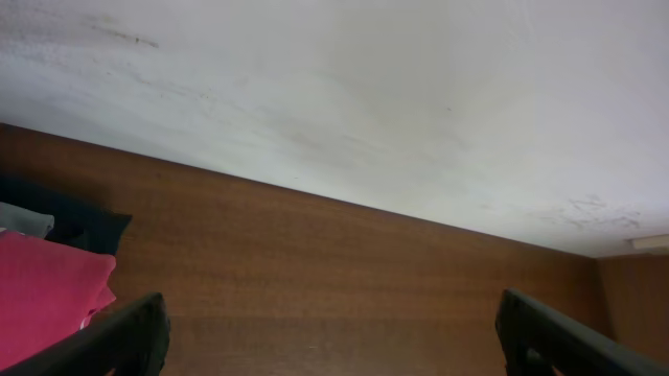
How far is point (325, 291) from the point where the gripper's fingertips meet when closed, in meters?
0.33

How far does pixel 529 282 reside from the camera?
2.212 feet

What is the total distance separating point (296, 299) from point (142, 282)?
0.16 meters

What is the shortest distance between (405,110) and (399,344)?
1.094 feet

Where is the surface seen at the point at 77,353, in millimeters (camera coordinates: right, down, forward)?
(-48, 31, 63)

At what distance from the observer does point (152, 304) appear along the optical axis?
0.09 metres

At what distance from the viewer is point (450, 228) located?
0.58 metres

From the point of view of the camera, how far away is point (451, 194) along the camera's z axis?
0.43 metres

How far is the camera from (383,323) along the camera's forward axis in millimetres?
445

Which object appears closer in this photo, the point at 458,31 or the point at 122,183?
the point at 458,31

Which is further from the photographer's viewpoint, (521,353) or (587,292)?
(587,292)

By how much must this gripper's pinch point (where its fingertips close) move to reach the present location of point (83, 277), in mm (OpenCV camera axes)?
(-131, 12, 80)

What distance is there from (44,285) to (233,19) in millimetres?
163

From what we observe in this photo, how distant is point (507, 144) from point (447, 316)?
320mm

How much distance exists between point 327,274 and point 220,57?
0.29 m

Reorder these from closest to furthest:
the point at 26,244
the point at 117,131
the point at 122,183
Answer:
the point at 26,244 < the point at 117,131 < the point at 122,183

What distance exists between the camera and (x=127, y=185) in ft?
1.06

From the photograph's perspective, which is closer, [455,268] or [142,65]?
[142,65]

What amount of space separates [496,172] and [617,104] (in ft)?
0.44

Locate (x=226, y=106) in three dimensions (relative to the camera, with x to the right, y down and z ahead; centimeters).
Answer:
(-8.2, -6.3, 25.5)

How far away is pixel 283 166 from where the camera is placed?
36.0cm

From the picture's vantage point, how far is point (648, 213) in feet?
1.60

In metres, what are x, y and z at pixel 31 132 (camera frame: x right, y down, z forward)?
(-0.265, -0.050, 0.294)

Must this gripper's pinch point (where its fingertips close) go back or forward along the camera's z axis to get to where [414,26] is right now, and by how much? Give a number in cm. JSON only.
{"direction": "forward", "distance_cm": 8.3}

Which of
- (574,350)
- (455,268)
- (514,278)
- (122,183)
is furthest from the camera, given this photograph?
(514,278)

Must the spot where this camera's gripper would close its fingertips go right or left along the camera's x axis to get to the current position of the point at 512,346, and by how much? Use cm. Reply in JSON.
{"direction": "right", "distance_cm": 4.7}

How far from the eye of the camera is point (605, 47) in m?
0.19
